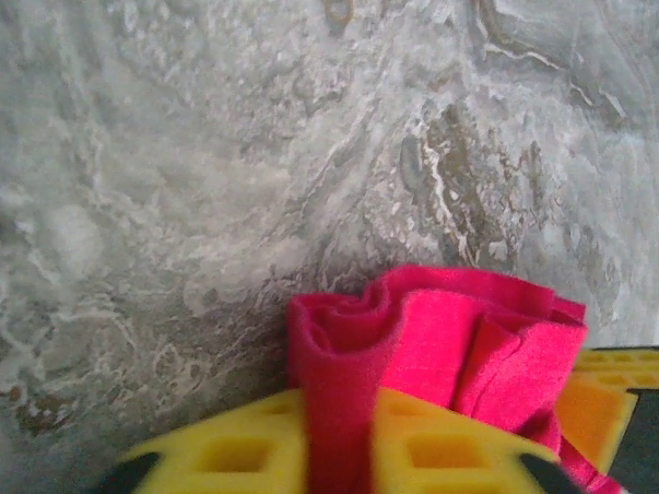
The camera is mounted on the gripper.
depth to the surface at [266, 469] - 0.060 m
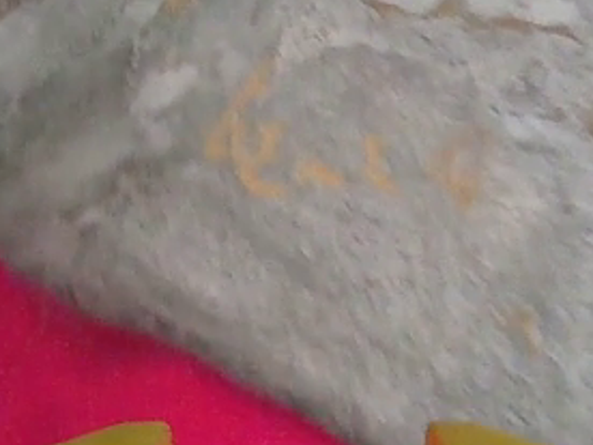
depth to the surface at [301, 263] - 0.156 m
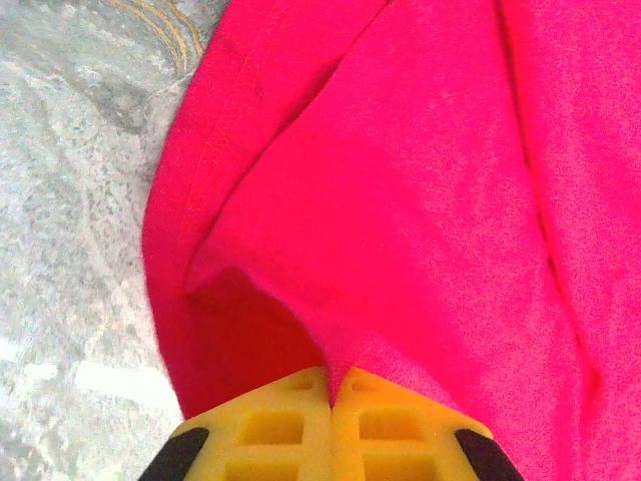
depth to the surface at [597, 55] - 0.210 m
